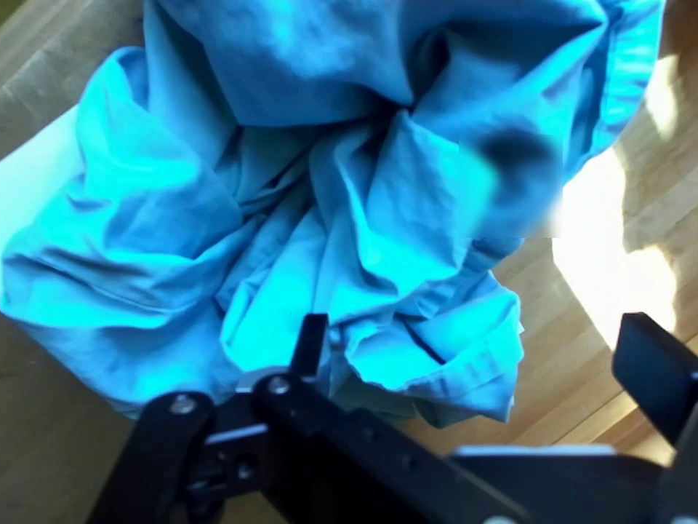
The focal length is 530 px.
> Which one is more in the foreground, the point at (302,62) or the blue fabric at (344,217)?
I'd say the point at (302,62).
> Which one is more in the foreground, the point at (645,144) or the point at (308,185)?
I'd say the point at (308,185).
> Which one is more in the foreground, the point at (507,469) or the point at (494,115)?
I'd say the point at (507,469).
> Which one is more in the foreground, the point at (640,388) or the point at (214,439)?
I'd say the point at (214,439).
